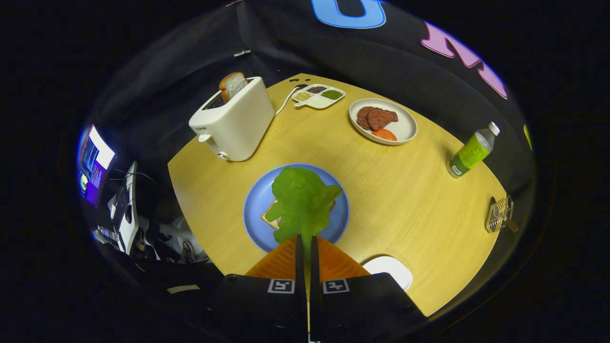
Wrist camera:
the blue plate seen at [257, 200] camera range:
30.0 centimetres
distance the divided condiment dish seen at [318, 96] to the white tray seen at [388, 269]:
57.4 centimetres
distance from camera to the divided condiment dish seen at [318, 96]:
46.4 centimetres
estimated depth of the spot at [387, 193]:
29.6 centimetres
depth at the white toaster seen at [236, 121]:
28.9 centimetres
